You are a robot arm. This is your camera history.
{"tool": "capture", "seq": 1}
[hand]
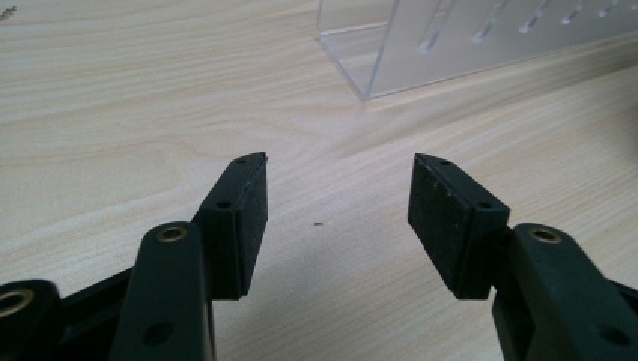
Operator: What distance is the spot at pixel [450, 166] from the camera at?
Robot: roughly 96 mm
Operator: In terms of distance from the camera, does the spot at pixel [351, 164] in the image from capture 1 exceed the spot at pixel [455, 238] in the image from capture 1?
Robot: yes
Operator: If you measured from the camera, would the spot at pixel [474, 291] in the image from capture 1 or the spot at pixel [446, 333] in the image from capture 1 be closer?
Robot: the spot at pixel [474, 291] in the image from capture 1
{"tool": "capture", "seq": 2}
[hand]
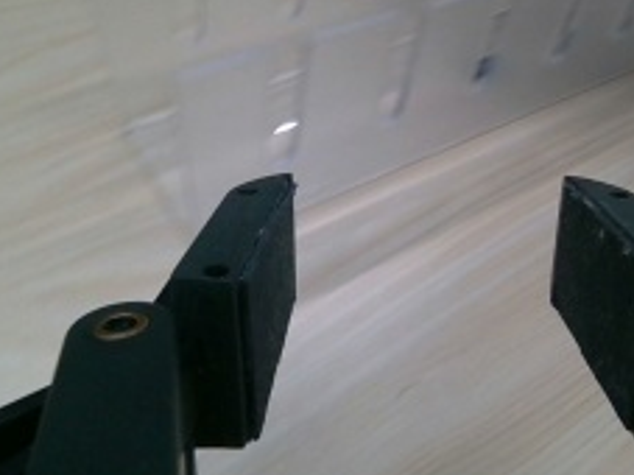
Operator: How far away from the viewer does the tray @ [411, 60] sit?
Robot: roughly 178 mm
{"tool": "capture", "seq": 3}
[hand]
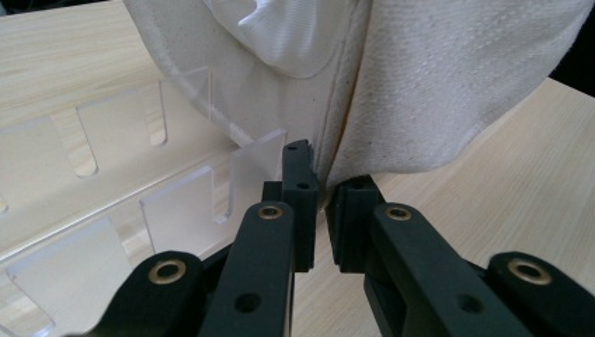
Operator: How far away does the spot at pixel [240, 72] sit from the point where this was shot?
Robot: roughly 159 mm
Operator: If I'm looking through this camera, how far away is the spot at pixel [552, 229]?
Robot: roughly 208 mm
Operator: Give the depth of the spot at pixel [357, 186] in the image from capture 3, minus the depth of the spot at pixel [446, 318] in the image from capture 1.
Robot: -36 mm
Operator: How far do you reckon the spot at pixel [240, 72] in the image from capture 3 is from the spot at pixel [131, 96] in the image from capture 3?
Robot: roughly 55 mm
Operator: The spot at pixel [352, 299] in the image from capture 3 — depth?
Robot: roughly 160 mm
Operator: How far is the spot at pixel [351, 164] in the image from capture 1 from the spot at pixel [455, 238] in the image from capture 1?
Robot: roughly 84 mm
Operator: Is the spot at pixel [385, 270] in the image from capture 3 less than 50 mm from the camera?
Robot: no
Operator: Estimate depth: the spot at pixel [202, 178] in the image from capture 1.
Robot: roughly 144 mm
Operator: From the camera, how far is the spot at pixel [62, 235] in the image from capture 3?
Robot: roughly 163 mm
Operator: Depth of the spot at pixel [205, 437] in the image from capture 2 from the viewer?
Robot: roughly 83 mm
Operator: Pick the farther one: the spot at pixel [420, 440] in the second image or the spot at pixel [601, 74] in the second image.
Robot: the spot at pixel [601, 74] in the second image
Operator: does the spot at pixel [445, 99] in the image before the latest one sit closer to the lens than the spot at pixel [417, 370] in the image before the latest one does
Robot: no
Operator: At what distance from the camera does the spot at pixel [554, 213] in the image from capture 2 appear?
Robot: roughly 211 mm
